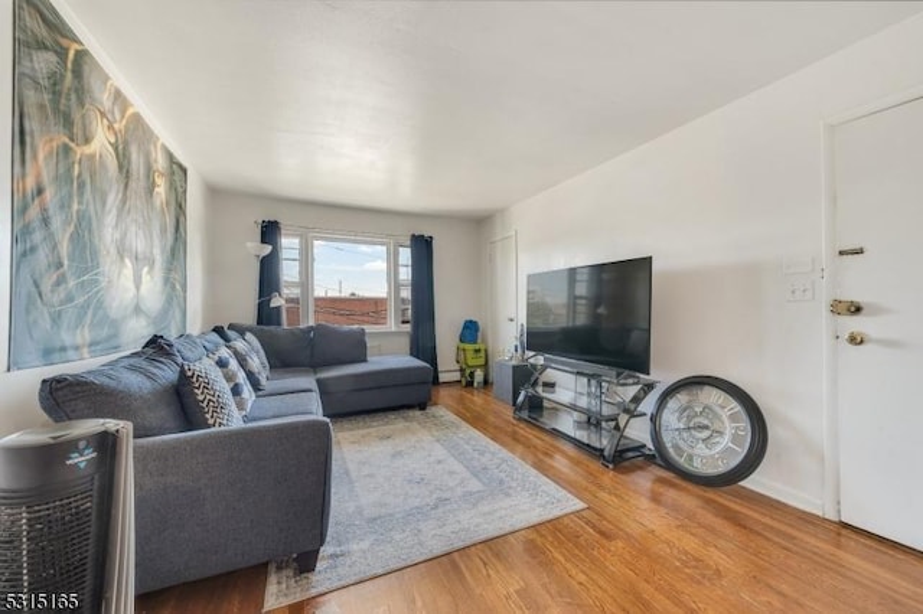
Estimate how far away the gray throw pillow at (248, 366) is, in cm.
277.0
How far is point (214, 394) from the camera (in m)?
1.637
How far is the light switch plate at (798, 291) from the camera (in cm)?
202.1
